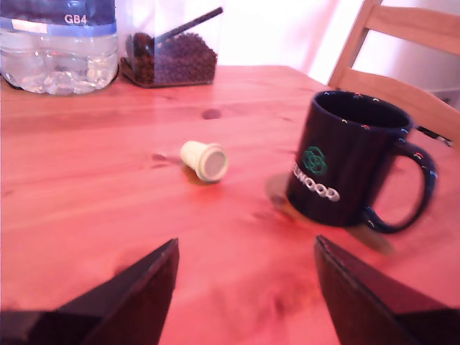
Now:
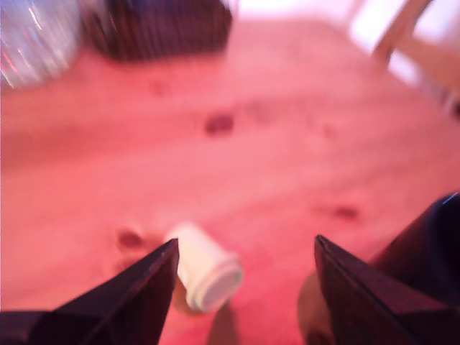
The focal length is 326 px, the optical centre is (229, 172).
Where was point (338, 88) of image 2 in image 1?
[294, 100]
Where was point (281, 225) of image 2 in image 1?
[254, 155]
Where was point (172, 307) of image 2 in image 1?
[187, 182]
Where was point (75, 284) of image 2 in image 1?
[129, 171]
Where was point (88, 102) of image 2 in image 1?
[125, 103]
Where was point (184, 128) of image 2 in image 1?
[188, 115]
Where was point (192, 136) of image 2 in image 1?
[193, 118]
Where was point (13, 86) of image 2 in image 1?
[78, 96]
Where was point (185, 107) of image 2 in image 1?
[188, 107]
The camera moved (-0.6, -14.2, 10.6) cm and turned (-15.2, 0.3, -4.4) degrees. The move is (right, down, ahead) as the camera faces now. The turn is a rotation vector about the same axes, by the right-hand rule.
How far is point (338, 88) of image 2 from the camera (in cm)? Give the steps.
In image 1: (294, 100)
Lens distortion: small
Corrected for the turn = (294, 100) rotated by (15.2, -0.3, 4.4) degrees = (308, 7)
Parallax in y = 7 - 88 = -81 px
Pixels from centre = 7 - 172 = -165 px
Depth = (focal length · move down - pixels from centre · move ahead) / parallax = (326 · (-14.2) - (-165) · 10.6) / (-81) = (-4629.2 - (-1749)) / (-81) = -2880.2 / (-81) = 35.6 cm
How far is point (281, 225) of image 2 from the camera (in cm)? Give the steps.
In image 1: (254, 155)
Lens distortion: small
Corrected for the turn = (254, 155) rotated by (15.2, -0.3, 4.4) degrees = (258, 67)
Parallax in y = 67 - 225 = -158 px
Pixels from centre = 67 - 172 = -105 px
Depth = (focal length · move down - pixels from centre · move ahead) / parallax = (326 · (-14.2) - (-105) · 10.6) / (-158) = (-4629.2 - (-1113)) / (-158) = -3516.2 / (-158) = 22.3 cm
